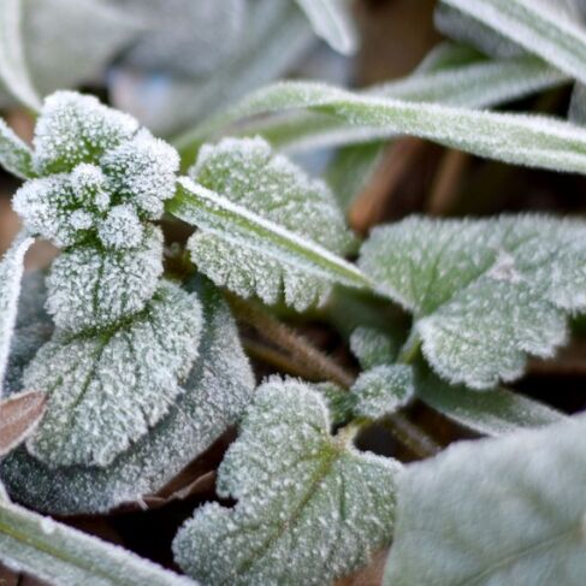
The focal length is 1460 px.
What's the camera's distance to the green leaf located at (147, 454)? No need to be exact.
6 in
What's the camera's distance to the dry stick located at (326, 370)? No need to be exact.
7 in
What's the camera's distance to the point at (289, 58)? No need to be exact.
8 in
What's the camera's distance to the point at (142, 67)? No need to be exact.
8 in
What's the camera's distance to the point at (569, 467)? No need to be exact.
5 in
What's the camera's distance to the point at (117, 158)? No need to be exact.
6 in
